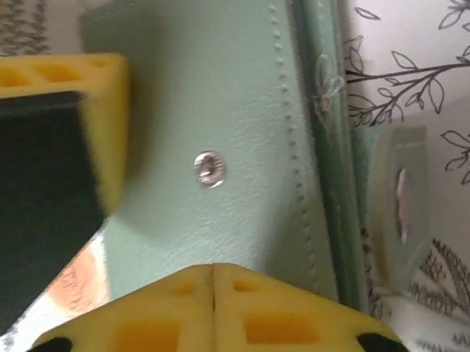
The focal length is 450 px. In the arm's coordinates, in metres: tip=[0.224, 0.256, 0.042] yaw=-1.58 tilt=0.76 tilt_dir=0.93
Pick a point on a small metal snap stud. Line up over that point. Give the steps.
Small metal snap stud: pixel (210, 171)
Spot straight below the gripper: (246, 266)
Error right in the image: about -0.009 m
Error up in the image: about 0.022 m
Image right, in the arm's axes = (cos(yaw), sin(yaw)) = (cos(-1.58), sin(-1.58)) = (-0.009, -1.000)
Image up, in the arm's axes = (-sin(yaw), cos(yaw)) = (1.000, -0.009)
Move = error right * image right + error up * image up = -0.009 * (-0.009, -1.000) + 0.022 * (1.000, -0.009) = (0.022, 0.009) m
Target = tip + move = (0.224, 0.256) + (0.022, 0.009) = (0.246, 0.265) m
Length of the move = sqrt(0.022^2 + 0.009^2) = 0.024 m
Lined up before the move (within 0.02 m)? 0.024 >= 0.02, so no
